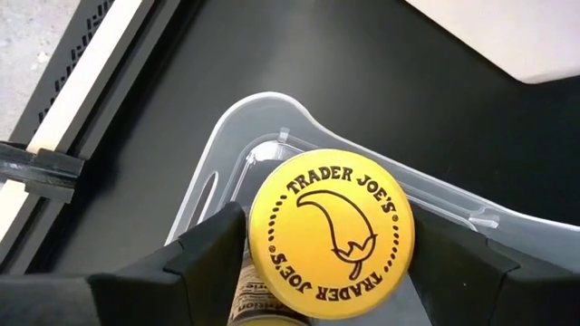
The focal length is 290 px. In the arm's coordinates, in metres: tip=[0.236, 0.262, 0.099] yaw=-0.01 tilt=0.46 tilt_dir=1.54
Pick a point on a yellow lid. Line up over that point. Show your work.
Yellow lid: pixel (330, 232)
Going straight down, the gripper lands at: (320, 216)
Error right in the picture ~ 0.000 m
Error up in the picture ~ -0.003 m
Picture right, in the arm's axes = (cos(yaw), sin(yaw)) = (cos(-0.01), sin(-0.01)) = (1.000, -0.010)
Picture up, in the arm's axes = (-sin(yaw), cos(yaw)) = (0.010, 1.000)
Move = error right * picture right + error up * picture up = 0.000 * (1.000, -0.010) + (-0.003) * (0.010, 1.000) = (0.000, -0.003) m
New position = tip + move = (0.236, 0.262) + (0.000, -0.003) = (0.236, 0.259) m
Length of the move = sqrt(0.000**2 + (-0.003)**2) = 0.003 m
Lined up already (within 0.02 m)? 0.003 < 0.02, so yes
